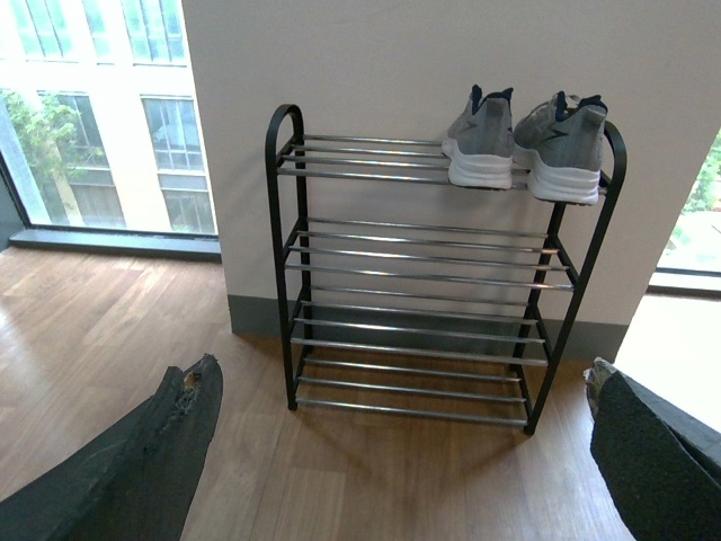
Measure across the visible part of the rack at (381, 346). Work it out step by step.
Physical size ~ 48.1 cm
Edges: (273, 261), (588, 278)
Size in pixels = sqrt((588 - 273)**2 + (278 - 261)**2) = 315 px
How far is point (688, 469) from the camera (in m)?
0.07
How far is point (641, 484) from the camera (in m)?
0.08
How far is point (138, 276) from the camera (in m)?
1.32
